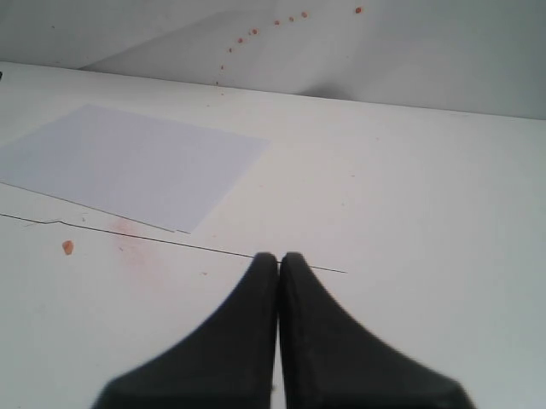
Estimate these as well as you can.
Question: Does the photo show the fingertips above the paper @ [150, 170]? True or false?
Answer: False.

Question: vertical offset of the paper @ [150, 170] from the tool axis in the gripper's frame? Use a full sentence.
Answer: For the arm to point straight at the paper @ [150, 170], its up/down shift in the gripper frame is 0.081 m down.

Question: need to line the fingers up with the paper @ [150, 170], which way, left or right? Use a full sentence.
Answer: From the hand's current position, the paper @ [150, 170] is to the left.

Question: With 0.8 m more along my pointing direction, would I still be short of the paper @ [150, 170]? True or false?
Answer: false

